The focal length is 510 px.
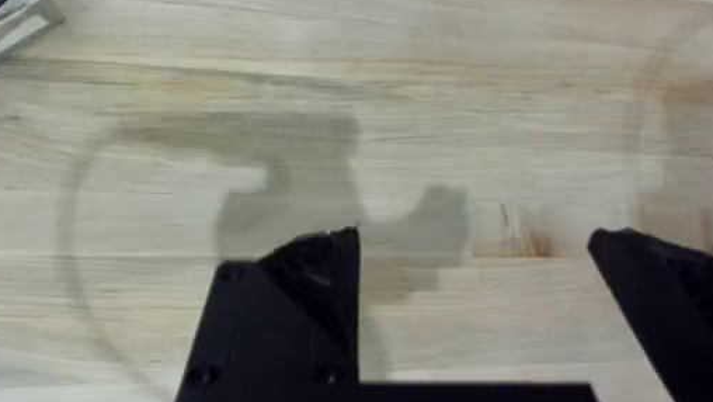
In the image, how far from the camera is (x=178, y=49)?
37.4 cm

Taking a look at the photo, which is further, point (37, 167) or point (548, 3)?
point (548, 3)

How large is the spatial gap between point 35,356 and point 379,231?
0.263 m

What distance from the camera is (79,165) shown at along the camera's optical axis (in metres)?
0.363

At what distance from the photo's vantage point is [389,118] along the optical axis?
15.93 inches

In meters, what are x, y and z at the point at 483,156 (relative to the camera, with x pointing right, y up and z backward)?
(0.105, 0.036, -0.420)

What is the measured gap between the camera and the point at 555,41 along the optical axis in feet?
1.409

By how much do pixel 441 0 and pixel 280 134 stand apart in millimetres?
168

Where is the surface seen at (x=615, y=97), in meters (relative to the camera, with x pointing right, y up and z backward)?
(0.224, 0.089, -0.442)

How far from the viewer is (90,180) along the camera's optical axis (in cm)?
36.5

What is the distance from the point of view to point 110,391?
0.371 meters

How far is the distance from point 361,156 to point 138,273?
0.187m

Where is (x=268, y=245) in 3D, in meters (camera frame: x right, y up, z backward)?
(-0.067, -0.034, -0.390)

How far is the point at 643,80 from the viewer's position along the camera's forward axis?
1.465 ft

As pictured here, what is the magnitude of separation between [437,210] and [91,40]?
11.21 inches

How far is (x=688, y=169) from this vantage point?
45.8cm

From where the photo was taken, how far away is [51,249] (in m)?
0.361

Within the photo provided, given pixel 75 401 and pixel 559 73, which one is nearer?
pixel 75 401

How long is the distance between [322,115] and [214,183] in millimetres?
96

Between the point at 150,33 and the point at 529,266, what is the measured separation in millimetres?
349

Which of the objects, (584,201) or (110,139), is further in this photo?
(584,201)
